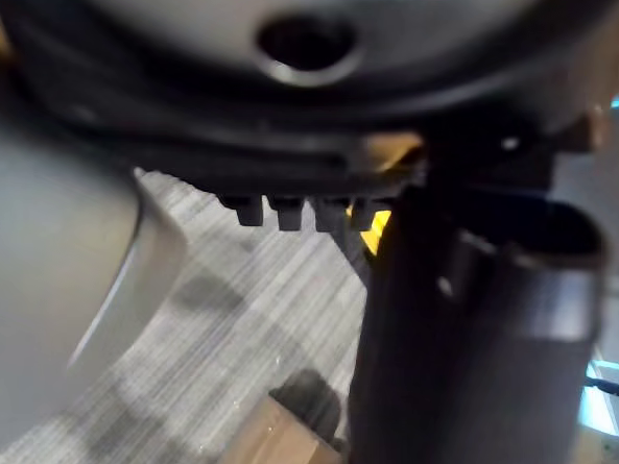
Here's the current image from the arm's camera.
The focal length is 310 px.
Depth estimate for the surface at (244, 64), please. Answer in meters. 0.045 m, roughly.
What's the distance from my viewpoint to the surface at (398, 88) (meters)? 0.046 m from the camera.
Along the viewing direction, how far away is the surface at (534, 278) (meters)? 0.041 m from the camera.
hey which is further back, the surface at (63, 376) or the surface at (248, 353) That would be the surface at (248, 353).
